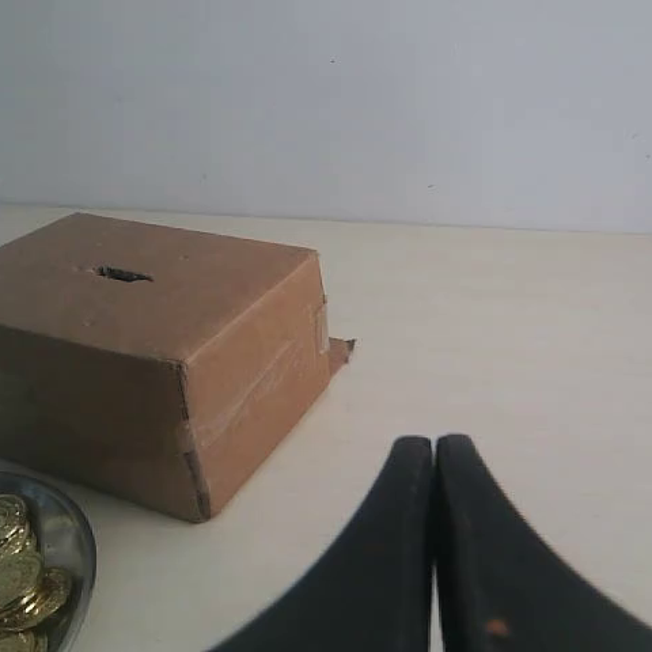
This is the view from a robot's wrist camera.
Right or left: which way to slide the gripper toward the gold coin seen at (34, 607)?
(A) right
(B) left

B

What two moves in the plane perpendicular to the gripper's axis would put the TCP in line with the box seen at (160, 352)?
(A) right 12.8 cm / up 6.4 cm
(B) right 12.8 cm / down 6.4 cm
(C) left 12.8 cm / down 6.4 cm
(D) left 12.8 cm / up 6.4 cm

C

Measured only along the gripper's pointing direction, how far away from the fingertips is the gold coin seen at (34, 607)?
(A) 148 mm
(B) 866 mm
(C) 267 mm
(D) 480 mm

A

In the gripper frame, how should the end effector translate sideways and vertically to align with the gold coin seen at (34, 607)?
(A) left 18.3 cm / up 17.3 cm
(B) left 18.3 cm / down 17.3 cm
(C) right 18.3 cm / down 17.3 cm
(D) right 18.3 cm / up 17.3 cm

B

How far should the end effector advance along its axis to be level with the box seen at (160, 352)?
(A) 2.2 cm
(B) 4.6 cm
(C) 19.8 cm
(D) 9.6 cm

C

